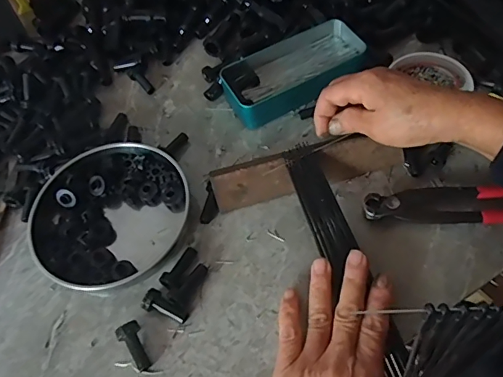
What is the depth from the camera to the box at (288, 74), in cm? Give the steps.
Edges: (228, 103), (364, 42)
Actual size across the line of sight: about 15.9 cm
Apparent size = sqrt((364 - 228)^2 + (103 - 42)^2) = 149 px
Focal length: about 460 px
Distance = focal length * actual size / apparent size = 460 * 15.9 / 149 = 49.1 cm
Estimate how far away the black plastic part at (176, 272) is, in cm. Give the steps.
Edges: (197, 251), (163, 287)
Actual size across the line of sight: about 4.1 cm
Apparent size = sqrt((197 - 163)^2 + (287 - 251)^2) = 50 px
Distance = focal length * actual size / apparent size = 460 * 4.1 / 50 = 37.7 cm
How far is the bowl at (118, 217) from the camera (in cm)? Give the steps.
Edges: (28, 215), (189, 215)
Actual size across the line of sight: about 14.5 cm
Apparent size = 189 - 28 = 161 px
Distance = focal length * actual size / apparent size = 460 * 14.5 / 161 = 41.4 cm
